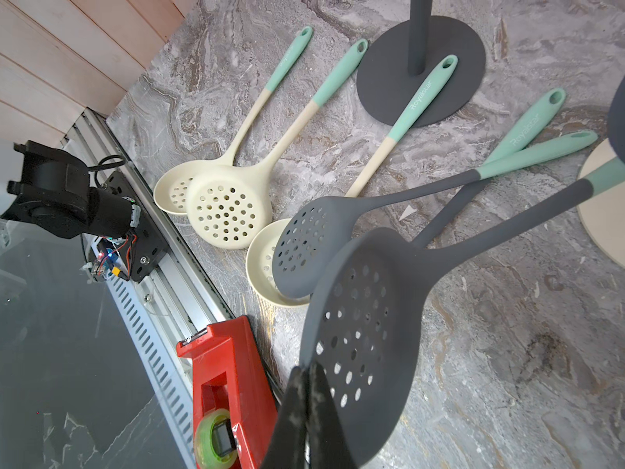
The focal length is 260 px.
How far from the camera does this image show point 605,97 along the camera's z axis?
24.9 cm

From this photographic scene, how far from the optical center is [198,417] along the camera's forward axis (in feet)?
0.800

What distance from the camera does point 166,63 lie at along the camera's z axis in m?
0.491

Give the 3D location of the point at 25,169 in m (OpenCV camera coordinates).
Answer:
(-0.302, -0.063, 0.270)

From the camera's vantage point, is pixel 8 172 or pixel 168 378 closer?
pixel 8 172

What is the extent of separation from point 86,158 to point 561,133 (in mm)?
718

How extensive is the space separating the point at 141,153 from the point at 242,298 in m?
0.322

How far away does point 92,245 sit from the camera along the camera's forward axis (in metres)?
0.441

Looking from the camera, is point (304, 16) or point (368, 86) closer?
point (368, 86)

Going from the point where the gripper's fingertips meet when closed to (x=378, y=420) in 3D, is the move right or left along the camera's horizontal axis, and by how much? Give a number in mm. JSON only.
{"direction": "right", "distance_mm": 32}

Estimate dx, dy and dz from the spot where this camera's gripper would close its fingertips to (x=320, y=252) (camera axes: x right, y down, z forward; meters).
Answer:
(0.006, -0.036, 0.120)

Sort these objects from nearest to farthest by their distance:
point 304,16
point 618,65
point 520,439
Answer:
point 520,439, point 618,65, point 304,16

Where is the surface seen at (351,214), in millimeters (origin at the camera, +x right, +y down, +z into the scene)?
(34, -17, 229)

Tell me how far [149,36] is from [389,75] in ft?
1.665

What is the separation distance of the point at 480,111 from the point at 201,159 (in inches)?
14.72

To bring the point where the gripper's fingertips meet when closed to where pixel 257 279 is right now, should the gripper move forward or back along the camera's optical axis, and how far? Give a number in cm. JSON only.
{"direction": "forward", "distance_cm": 17.9}

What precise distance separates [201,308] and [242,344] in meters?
0.101

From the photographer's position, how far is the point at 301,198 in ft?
1.093

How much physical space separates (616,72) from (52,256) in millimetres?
822

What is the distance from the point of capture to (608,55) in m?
0.256

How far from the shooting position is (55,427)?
15.06 inches

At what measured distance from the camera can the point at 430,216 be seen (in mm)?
277

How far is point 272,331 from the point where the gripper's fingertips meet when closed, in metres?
0.224

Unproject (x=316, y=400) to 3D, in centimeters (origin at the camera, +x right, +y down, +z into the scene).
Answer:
(0.1, 4.4, 7.4)

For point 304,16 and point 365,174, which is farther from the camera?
point 304,16

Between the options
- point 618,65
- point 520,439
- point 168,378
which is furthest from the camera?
point 168,378

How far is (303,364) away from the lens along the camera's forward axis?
9.0 centimetres
